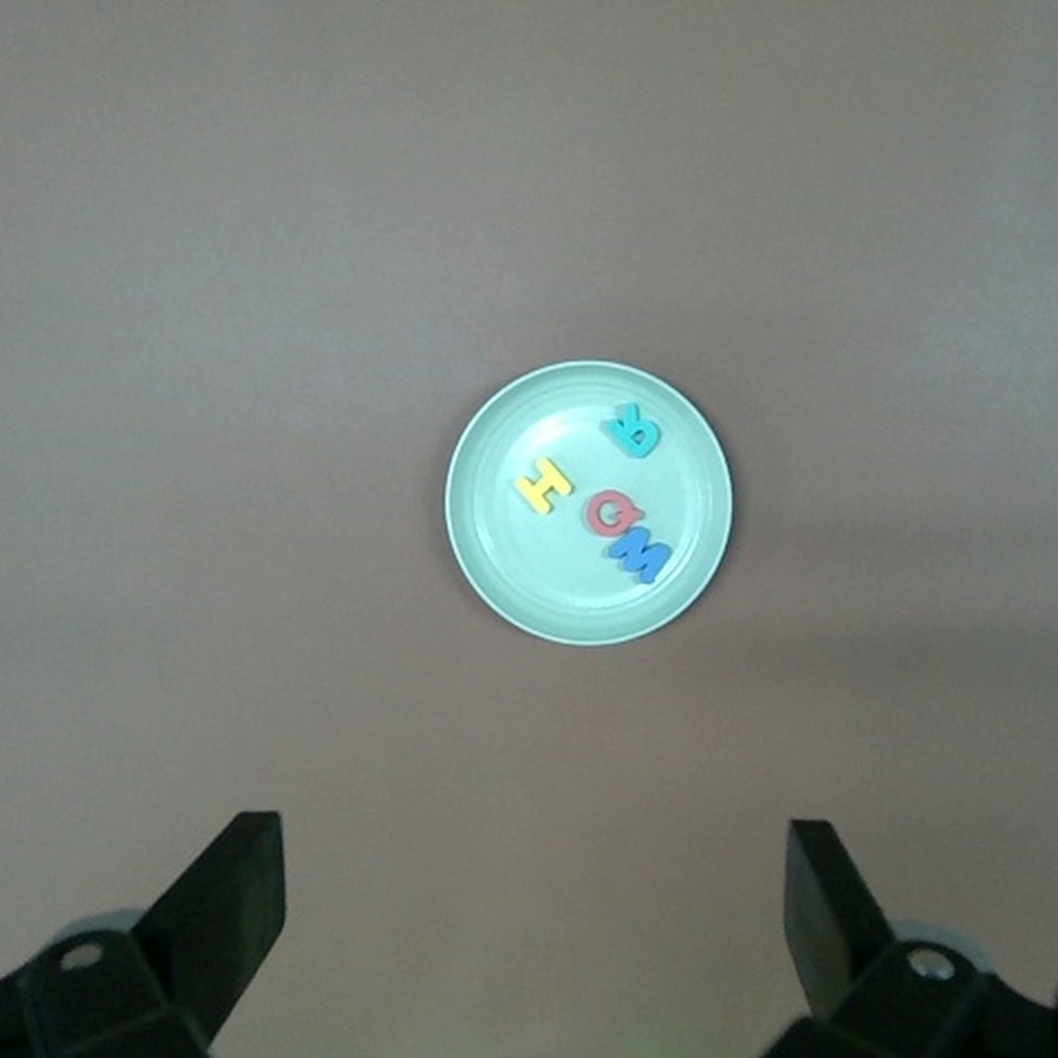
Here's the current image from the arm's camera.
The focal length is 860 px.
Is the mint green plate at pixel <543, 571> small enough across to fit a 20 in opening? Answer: Yes.
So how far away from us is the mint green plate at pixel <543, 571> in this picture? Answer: 624 mm.
